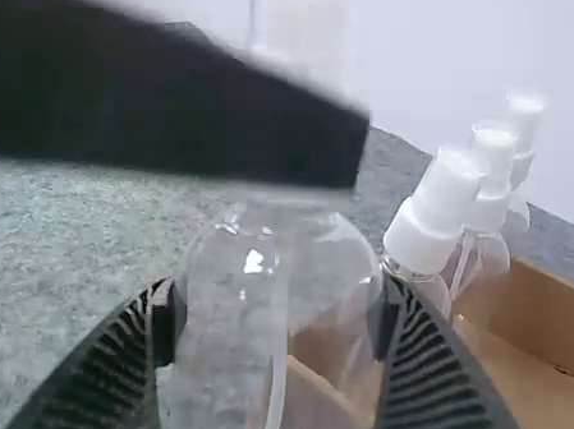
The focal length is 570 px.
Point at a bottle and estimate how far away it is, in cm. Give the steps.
Pixel: (422, 235)
Edges: (394, 216), (461, 233)
Size in pixels = √((461 - 394)² + (233 - 216)²) = 69 px
Actual size ≈ 2.2 cm
Depth = focal length · actual size / size in pixels = 570 · 2.2 / 69 = 18.2 cm
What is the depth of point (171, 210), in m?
0.37
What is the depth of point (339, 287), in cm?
11.8
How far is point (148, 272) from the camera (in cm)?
31.9
